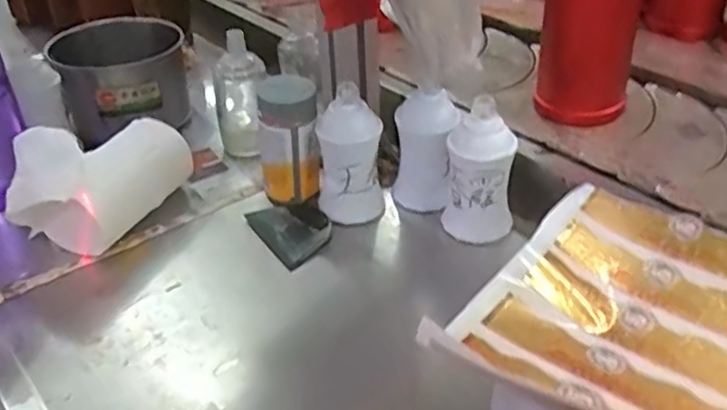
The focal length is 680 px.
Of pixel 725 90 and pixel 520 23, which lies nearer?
pixel 725 90

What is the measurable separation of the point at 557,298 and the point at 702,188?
0.774ft

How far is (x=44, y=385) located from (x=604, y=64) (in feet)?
1.783

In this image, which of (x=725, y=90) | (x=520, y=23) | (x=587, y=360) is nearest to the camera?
(x=587, y=360)

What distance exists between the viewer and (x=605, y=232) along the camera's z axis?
486mm

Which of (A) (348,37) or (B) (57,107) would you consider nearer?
(A) (348,37)

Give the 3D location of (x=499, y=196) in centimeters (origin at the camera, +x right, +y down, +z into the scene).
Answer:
(11.3, -0.7, 56.7)

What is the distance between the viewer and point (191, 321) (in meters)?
0.510

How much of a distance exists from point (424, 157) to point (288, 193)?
0.127 m

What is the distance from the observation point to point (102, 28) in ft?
2.434

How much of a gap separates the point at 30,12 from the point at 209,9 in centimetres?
26.7

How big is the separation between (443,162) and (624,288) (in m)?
0.199

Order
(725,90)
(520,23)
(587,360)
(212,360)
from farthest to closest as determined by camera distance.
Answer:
1. (520,23)
2. (725,90)
3. (212,360)
4. (587,360)

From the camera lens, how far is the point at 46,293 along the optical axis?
21.50 inches

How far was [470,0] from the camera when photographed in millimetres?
489

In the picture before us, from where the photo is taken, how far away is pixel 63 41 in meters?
0.720

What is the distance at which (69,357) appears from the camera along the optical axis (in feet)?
1.616

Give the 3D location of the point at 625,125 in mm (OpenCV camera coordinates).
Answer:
(260, -79, 681)

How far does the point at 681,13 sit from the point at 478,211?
455mm

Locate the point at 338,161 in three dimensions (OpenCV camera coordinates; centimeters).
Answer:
(-2.1, -3.7, 58.3)

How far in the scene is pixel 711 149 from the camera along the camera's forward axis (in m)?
0.634

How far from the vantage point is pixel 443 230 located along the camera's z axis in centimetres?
60.9

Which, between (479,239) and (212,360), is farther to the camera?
(479,239)
